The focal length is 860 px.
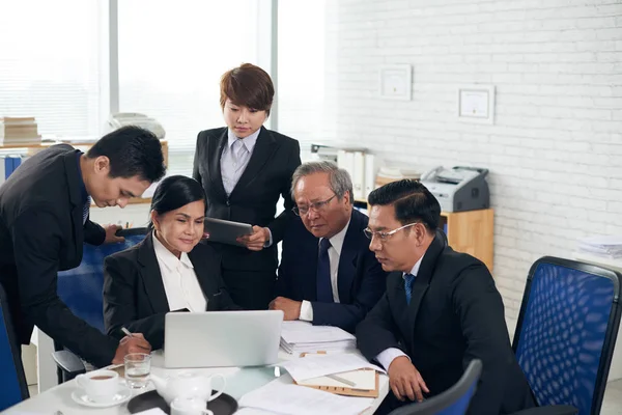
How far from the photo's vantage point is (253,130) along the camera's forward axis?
141 inches

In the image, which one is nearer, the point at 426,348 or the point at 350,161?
the point at 426,348

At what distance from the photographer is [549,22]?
5.65 meters

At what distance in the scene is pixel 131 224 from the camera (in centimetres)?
567

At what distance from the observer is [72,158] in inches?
103

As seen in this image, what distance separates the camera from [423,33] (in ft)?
21.5

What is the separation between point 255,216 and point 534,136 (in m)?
2.84

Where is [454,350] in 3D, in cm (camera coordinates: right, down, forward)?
(45, 45, 272)

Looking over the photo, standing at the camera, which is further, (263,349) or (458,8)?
(458,8)

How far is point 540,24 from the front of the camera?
18.7ft

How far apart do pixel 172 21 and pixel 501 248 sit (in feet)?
10.2

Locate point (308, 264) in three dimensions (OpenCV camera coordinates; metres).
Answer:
(-0.01, 0.22, 3.32)

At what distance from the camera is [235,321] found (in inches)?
98.1

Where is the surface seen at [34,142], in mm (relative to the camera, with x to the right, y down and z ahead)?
(-1809, -424, 5637)

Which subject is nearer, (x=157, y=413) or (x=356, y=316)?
(x=157, y=413)

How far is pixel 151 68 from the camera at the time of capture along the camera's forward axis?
680cm

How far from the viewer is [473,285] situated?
103 inches

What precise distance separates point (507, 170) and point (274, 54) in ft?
7.87

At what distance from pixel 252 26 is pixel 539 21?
262 centimetres

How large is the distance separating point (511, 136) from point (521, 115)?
16 centimetres

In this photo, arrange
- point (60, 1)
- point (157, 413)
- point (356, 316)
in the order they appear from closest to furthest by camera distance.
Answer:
point (157, 413)
point (356, 316)
point (60, 1)

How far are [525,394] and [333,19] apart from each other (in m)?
5.33

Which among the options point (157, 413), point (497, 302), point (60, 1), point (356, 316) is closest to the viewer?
point (157, 413)
